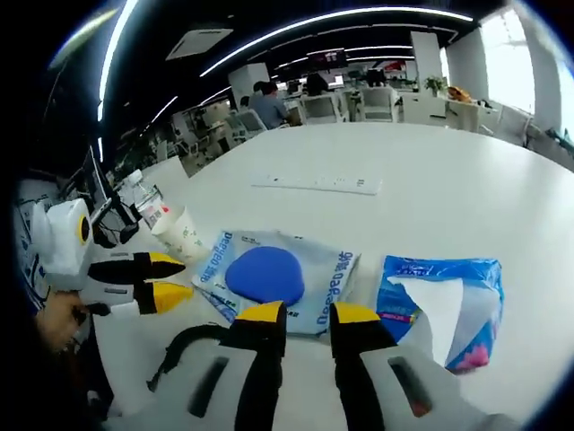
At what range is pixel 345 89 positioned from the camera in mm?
2479

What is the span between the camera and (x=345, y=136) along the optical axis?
63.9 cm

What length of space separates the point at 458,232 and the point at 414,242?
0.081 meters

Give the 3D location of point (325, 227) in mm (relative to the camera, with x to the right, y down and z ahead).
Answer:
(35, 11, 283)

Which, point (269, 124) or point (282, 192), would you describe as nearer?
point (282, 192)

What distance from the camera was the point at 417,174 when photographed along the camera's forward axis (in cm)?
34.2

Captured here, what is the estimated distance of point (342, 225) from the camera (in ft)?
0.909

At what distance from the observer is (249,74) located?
3.396 meters

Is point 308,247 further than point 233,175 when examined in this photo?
No

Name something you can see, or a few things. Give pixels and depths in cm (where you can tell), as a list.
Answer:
- blue oval lid (278, 274): 21.3 cm
- plastic bottle (148, 202): 25.5 cm
- white power strip (318, 183): 38.8 cm
- paper cup (184, 235): 25.1 cm
- blue tissue pack (444, 305)

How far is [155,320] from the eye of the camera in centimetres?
19.8

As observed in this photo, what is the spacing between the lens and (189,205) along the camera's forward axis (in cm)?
48.7

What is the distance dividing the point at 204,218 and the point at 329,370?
0.385m

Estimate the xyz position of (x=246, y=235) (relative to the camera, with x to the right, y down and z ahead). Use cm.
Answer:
(-8.3, 2.3, 27.5)

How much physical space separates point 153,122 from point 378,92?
527.5 cm

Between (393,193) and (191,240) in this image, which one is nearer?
(191,240)

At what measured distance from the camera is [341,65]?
274.0 cm

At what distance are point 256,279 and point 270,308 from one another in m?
0.127
